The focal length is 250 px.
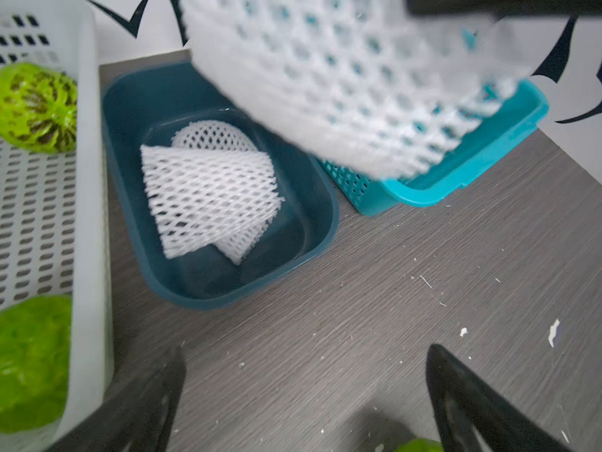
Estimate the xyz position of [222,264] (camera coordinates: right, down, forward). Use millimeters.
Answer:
(-77, 35, 247)

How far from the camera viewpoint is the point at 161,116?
0.294 meters

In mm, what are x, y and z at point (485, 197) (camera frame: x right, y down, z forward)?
(258, -38, 353)

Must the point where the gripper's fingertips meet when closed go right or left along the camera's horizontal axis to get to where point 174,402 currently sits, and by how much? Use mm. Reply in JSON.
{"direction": "left", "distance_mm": 45}

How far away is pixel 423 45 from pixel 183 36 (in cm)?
43.7

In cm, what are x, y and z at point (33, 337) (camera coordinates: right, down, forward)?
(-15.6, 6.0, 14.8)

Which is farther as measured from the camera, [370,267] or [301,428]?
[370,267]

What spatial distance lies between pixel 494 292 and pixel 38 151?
0.492 meters

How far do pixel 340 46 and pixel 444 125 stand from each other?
0.151 feet

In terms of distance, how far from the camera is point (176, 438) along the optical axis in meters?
0.194

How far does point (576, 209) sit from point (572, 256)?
87mm

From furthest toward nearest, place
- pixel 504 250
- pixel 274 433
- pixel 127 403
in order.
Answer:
pixel 504 250
pixel 274 433
pixel 127 403

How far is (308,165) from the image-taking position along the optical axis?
0.240 metres

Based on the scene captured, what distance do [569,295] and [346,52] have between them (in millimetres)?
408

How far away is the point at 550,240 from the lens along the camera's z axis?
34.0 cm

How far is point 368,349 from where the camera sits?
9.59 inches

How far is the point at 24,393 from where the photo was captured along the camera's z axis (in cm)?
14.0

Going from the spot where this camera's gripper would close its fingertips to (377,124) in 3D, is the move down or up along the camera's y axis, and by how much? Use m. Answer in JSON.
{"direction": "up", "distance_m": 0.082}

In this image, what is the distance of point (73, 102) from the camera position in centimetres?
23.4

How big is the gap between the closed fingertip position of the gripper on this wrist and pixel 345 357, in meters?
0.160

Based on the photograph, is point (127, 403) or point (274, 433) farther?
point (274, 433)

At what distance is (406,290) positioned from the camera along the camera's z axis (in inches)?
10.82

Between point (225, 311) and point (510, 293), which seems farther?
point (510, 293)

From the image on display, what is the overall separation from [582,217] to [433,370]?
1.519ft

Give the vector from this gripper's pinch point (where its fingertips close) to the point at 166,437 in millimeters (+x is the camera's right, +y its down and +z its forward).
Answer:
(-45, 19, -10)

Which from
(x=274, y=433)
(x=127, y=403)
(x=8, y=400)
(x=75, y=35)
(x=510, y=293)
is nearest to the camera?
(x=127, y=403)

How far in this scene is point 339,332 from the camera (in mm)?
245
